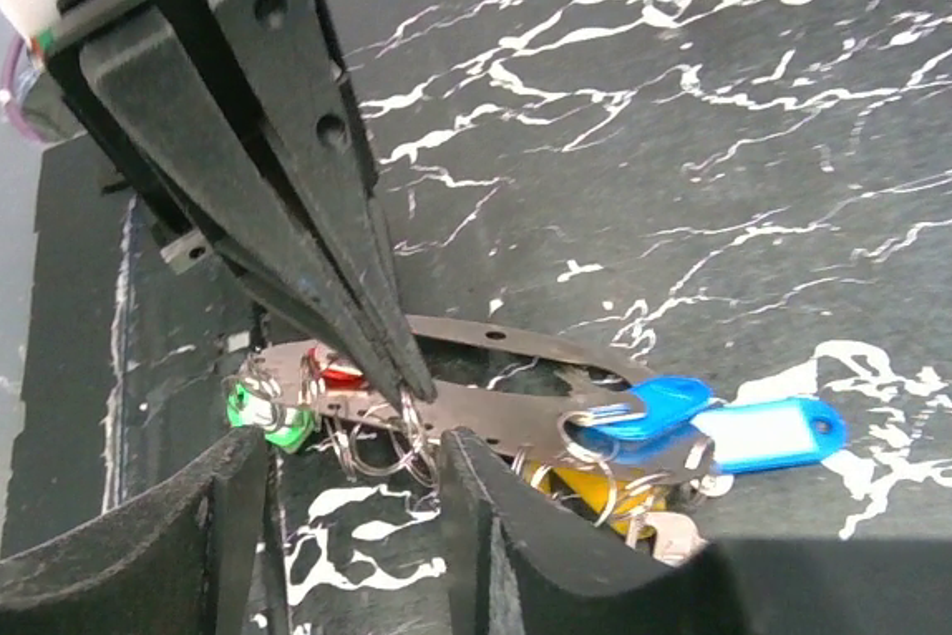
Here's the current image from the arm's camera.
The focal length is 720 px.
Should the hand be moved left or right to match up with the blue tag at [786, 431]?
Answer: Going by the photo, right.
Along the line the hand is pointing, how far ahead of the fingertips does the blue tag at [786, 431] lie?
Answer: About 4.1 centimeters, forward only.
